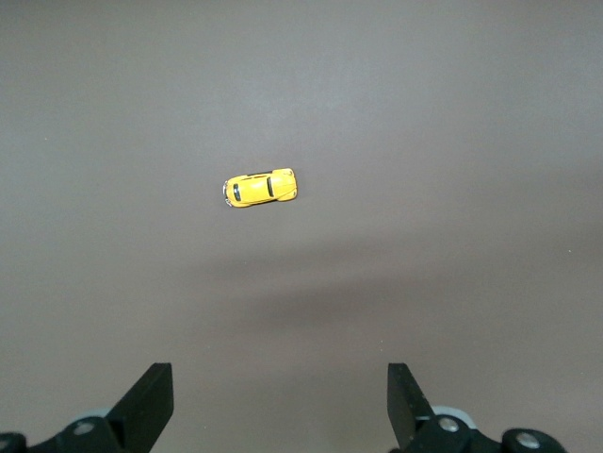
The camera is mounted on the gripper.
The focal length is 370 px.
Looking through the camera, the yellow beetle car is about 539 millimeters away.
To aim directly at the yellow beetle car, the end effector must shift, in its own camera frame, up.
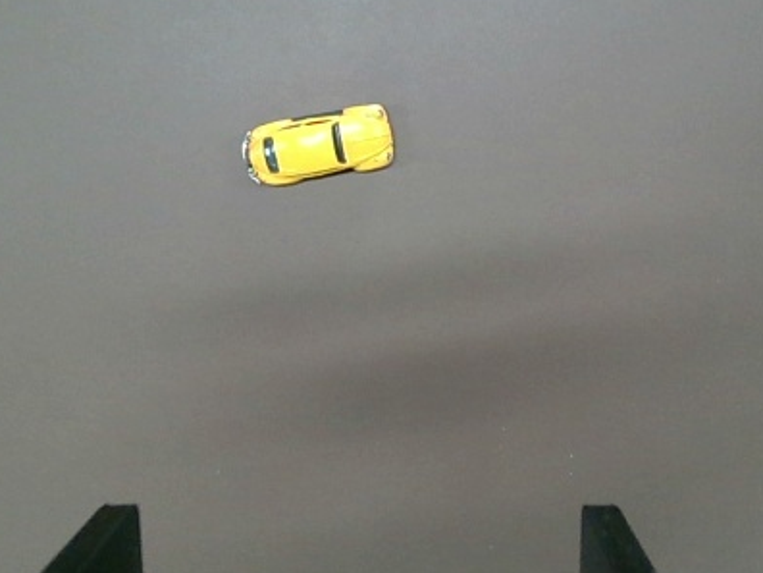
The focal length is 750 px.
Looking through the camera, the yellow beetle car is about 538 millimeters away.
To aim directly at the yellow beetle car, the end effector must shift, in its own camera frame, up.
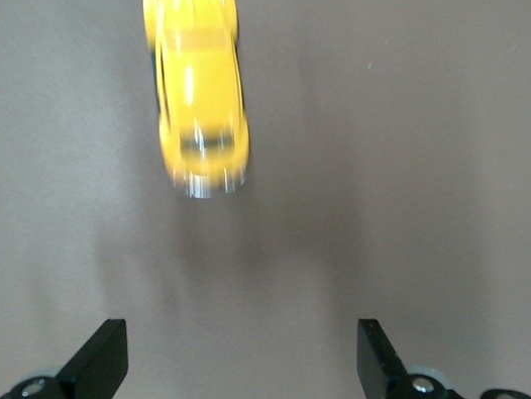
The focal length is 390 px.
Looking through the camera, the yellow beetle car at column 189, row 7 is about 174 millimeters away.
To aim directly at the yellow beetle car, the end effector must shift, in its own camera frame, up.
